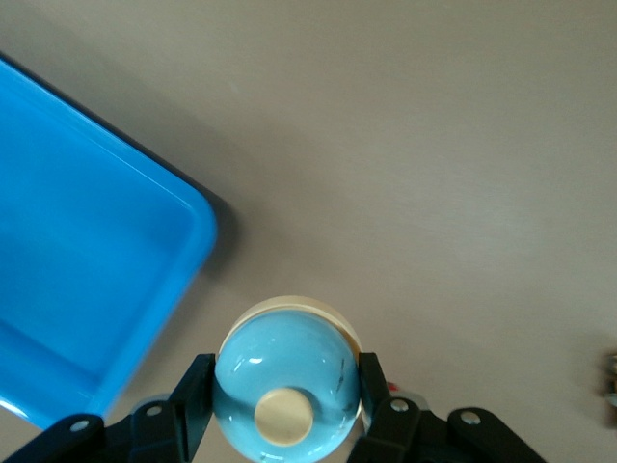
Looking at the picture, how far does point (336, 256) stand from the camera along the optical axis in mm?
322

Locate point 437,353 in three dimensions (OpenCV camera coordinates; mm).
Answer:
(114, 109, 335)

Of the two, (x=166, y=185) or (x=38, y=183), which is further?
(x=38, y=183)

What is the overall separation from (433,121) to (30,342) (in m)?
0.413

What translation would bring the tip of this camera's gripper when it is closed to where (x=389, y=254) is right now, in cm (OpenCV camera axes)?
(7.8, -4.2, 15.5)

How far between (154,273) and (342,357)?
24.4cm

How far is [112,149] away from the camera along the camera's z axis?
280 millimetres

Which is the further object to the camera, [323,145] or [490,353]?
[490,353]

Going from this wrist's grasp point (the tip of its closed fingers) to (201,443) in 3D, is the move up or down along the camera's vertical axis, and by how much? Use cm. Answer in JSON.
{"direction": "down", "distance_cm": 14.7}

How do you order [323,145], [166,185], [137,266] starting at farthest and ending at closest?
[137,266] > [323,145] > [166,185]

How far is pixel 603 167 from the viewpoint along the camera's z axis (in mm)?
298

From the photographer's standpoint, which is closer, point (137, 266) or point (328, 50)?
point (328, 50)

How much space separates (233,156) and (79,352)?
236mm

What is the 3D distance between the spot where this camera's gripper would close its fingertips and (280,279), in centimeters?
16.6

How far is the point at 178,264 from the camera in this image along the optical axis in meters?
0.307

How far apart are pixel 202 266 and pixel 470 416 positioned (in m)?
0.266

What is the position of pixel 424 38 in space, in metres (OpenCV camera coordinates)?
(0.088, -0.150, 0.285)

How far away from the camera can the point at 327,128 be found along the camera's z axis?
301 mm

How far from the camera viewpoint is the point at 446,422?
0.354ft

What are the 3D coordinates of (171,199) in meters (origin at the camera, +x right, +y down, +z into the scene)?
(-0.118, -0.028, 0.314)

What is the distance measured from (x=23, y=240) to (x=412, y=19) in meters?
0.376

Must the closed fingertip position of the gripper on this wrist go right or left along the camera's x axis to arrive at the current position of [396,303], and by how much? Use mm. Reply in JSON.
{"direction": "right", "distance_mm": 86}

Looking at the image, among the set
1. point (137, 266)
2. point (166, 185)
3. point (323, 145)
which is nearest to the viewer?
point (166, 185)

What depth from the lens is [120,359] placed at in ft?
1.042

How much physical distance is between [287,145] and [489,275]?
0.668 ft

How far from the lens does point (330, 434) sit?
0.128 meters

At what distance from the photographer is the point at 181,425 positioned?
0.379ft
